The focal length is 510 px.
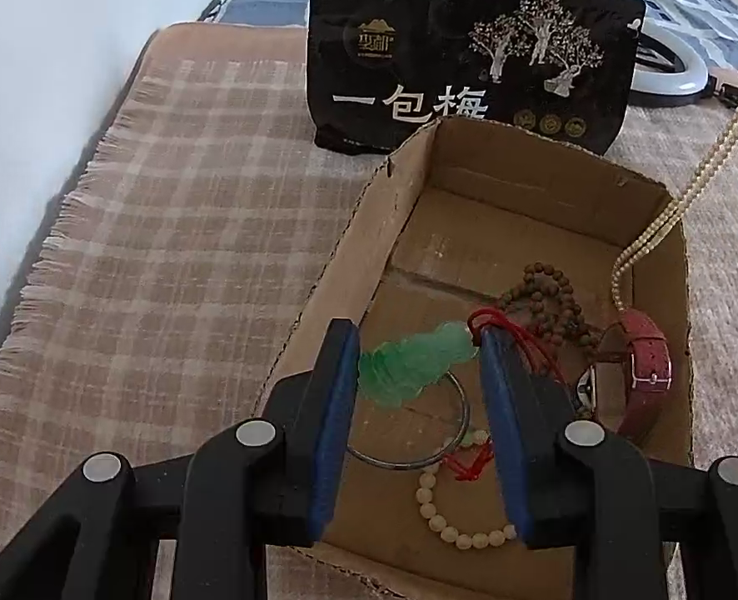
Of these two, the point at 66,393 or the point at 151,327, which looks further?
the point at 151,327

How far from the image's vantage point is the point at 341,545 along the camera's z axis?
0.218m

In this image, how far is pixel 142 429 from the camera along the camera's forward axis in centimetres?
24.8

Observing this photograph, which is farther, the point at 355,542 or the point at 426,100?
the point at 426,100

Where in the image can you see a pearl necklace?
(681, 197)

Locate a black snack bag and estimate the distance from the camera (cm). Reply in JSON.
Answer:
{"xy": [472, 55], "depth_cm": 31.9}

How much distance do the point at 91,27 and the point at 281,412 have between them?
16.34 inches

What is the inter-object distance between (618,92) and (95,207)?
392 millimetres

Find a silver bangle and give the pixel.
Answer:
[415, 460]

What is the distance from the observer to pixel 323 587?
212 millimetres

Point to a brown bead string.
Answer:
(548, 302)

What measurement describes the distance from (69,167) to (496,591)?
0.410m

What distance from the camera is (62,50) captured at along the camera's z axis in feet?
1.030

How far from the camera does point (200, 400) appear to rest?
0.259 meters

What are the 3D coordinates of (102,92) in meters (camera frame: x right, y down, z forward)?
(-0.244, -0.172, 0.389)

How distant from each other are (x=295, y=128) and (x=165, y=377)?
0.748 ft

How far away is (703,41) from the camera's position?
593 millimetres

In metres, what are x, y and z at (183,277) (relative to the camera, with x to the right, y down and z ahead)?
(-0.115, -0.011, 0.306)

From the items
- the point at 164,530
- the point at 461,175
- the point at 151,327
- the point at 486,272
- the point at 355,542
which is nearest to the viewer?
the point at 164,530

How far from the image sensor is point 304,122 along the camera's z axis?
400 millimetres

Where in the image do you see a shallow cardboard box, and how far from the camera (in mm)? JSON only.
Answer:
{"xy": [388, 255], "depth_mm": 310}

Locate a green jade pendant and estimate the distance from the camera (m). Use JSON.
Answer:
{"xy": [415, 359], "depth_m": 0.124}

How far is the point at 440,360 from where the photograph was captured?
0.124 meters
